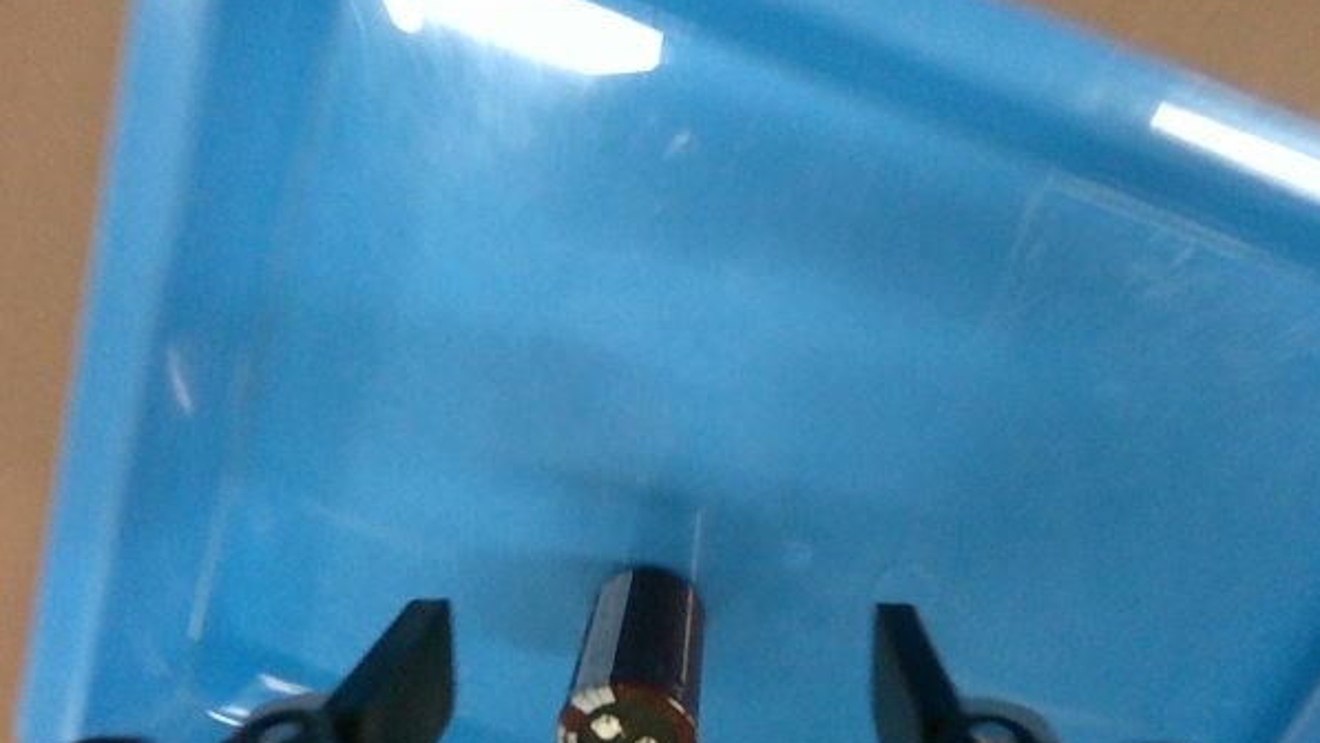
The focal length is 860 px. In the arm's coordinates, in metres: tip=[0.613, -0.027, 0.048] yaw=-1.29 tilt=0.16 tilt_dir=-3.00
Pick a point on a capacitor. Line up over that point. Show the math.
Capacitor: pixel (626, 737)
Where the gripper would land: (678, 530)
Offset right in the image: about -0.008 m
Offset up in the image: about -0.025 m
Image right, in the arm's axes = (cos(yaw), sin(yaw)) = (cos(-1.29), sin(-1.29)) = (0.277, -0.961)
Image up, in the arm's axes = (-sin(yaw), cos(yaw)) = (0.961, 0.277)
Move = offset right * image right + offset up * image up = -0.008 * (0.277, -0.961) + (-0.025) * (0.961, 0.277) = (-0.026, 0.001) m
Goal = tip + move = (0.613, -0.027) + (-0.026, 0.001) = (0.587, -0.026) m
Distance to move = sqrt((-0.026)^2 + 0.001^2) = 0.026 m
Already lined up (within 0.02 m)? 0.026 >= 0.02, so no
